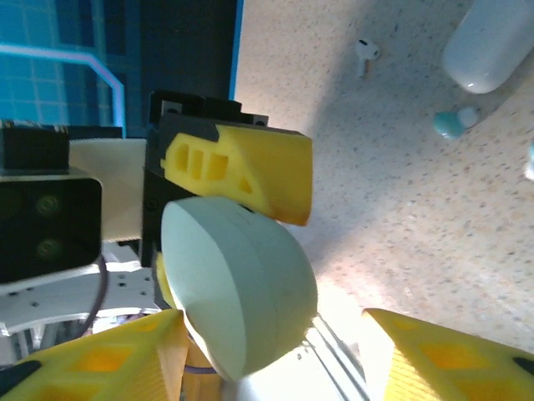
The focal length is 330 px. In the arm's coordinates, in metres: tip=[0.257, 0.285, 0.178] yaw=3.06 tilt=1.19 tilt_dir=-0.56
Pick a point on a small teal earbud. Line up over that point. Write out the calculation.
Small teal earbud: pixel (455, 123)
Spot straight below the gripper: (273, 325)
Gap right in the picture ≈ -0.057 m (measured in the arm's xy plane; from this camera angle, the point appears right of the landing spot)
Gap up in the picture ≈ 0.084 m
Picture right, in the arm's axes = (cos(yaw), sin(yaw)) = (cos(3.06), sin(3.06)) = (-0.997, 0.082)
Picture up, in the arm's axes = (-sin(yaw), cos(yaw)) = (-0.082, -0.997)
Move = gap right × picture right + gap up × picture up = -0.057 × (-0.997, 0.082) + 0.084 × (-0.082, -0.997) = (0.050, -0.088) m
Target = tip + move = (0.257, 0.285) + (0.050, -0.088) = (0.307, 0.197) m
Distance to move = √(0.050² + (-0.088)²) = 0.101 m
Lined up already (within 0.02 m)? 0.101 ≥ 0.02, so no
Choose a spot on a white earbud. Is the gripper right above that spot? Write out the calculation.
White earbud: pixel (366, 52)
Spot straight below the gripper: (273, 325)
Gap right in the picture ≈ -0.138 m (measured in the arm's xy plane; from this camera angle, the point appears right of the landing spot)
Gap up in the picture ≈ 0.161 m
Picture right, in the arm's axes = (cos(yaw), sin(yaw)) = (cos(3.06), sin(3.06)) = (-0.997, 0.082)
Picture up, in the arm's axes = (-sin(yaw), cos(yaw)) = (-0.082, -0.997)
Move = gap right × picture right + gap up × picture up = -0.138 × (-0.997, 0.082) + 0.161 × (-0.082, -0.997) = (0.124, -0.172) m
Target = tip + move = (0.257, 0.285) + (0.124, -0.172) = (0.381, 0.113) m
Distance to move = √(0.124² + (-0.172)²) = 0.212 m
Lined up (within 0.02 m)? 0.212 ≥ 0.02, so no
